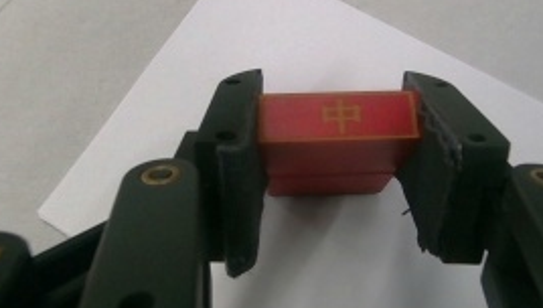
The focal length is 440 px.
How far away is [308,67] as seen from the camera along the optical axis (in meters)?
0.136

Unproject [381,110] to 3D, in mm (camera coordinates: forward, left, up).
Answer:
(98, -25, 10)

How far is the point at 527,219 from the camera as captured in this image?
6.7 cm

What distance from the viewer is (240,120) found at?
88 millimetres

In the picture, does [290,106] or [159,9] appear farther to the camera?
[159,9]

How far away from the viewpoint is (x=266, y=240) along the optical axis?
12.1 centimetres

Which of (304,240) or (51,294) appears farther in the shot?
(304,240)

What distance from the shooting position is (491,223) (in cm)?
8.1

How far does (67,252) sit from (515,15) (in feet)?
0.486

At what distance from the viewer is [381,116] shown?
97mm

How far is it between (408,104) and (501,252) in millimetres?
38

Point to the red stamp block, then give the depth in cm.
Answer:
(337, 140), 9.5 cm

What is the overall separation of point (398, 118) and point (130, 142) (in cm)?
7.6

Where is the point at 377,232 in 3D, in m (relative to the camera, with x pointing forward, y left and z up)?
(0.121, -0.030, -0.022)

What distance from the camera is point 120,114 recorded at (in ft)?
0.434

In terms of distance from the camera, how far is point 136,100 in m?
0.134

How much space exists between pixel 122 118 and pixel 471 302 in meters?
0.111

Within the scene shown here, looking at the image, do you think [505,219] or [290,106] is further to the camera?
[290,106]
